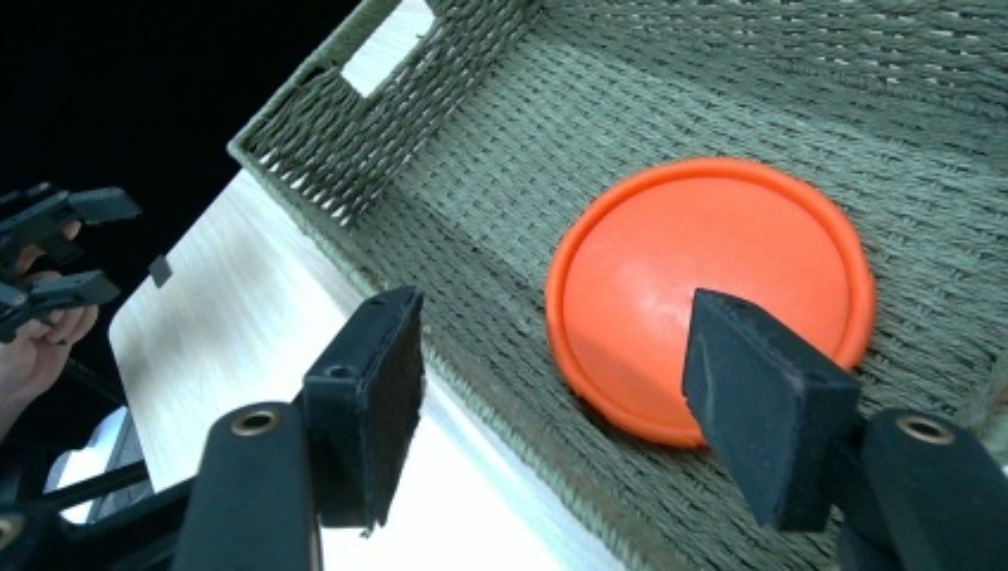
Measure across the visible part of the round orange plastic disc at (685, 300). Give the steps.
Actual span ≈ 14.9 cm
Edges: (559, 366), (844, 218)
Span in pixels = √((844 − 559)² + (366 − 218)²) = 321 px
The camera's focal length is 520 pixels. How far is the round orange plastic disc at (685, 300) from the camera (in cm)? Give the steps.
Depth = focal length × actual span ÷ span in pixels = 520 × 14.9 ÷ 321 = 24.1 cm
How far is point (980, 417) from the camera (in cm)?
19.4
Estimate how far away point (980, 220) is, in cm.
22.8
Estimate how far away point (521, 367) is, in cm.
30.0
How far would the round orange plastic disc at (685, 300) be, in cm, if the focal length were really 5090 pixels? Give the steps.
Depth = focal length × actual span ÷ span in pixels = 5090 × 14.9 ÷ 321 = 236.3 cm
